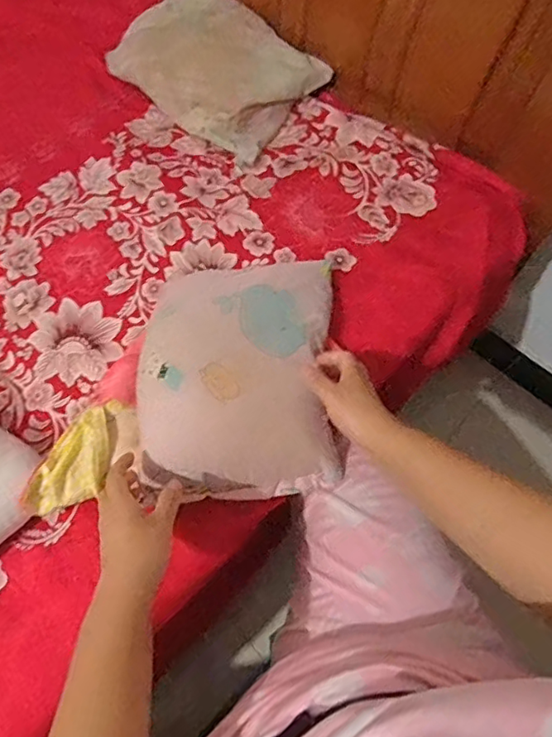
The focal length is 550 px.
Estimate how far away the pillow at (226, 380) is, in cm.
64.9
